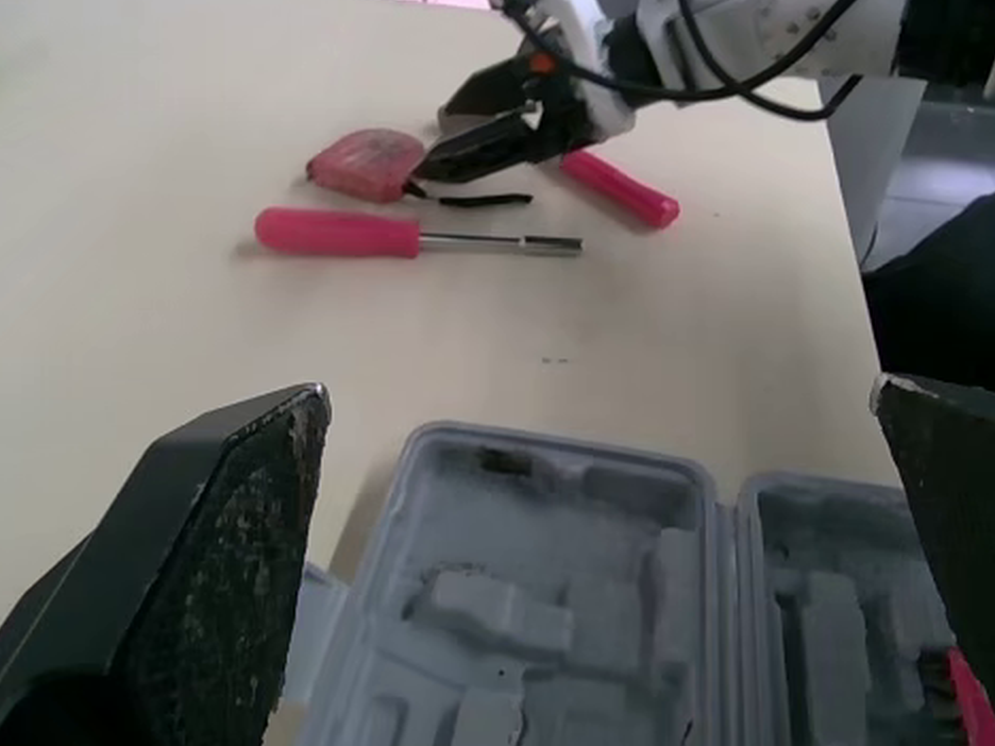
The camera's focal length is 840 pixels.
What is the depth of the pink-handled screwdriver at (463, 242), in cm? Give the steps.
True size ≈ 17.0 cm
Opposite edges: (255, 228), (580, 251)
Apparent size = sqrt((580 - 255)^2 + (251 - 228)^2) = 326 px
Depth = focal length * true size / apparent size = 840 * 17.0 / 326 = 43.8 cm
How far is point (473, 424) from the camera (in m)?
0.322
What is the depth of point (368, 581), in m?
0.272
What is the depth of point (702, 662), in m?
0.249
